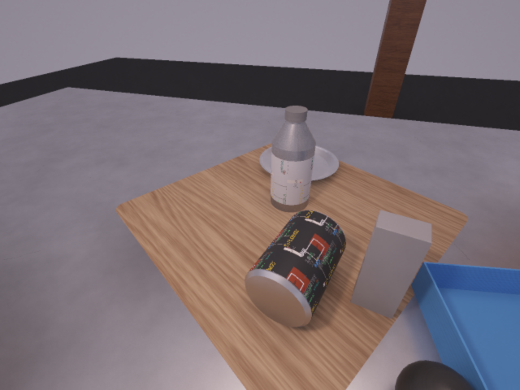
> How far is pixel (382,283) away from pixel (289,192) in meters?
0.183
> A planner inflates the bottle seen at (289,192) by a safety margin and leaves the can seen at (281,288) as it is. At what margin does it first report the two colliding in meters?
0.068
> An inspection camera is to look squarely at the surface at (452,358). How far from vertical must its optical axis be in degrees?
90
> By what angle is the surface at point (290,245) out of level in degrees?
10
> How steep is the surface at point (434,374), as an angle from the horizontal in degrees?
26
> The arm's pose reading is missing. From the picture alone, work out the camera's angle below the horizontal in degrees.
36
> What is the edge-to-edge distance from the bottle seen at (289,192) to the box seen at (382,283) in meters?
0.145
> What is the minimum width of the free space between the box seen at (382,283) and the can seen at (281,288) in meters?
0.023
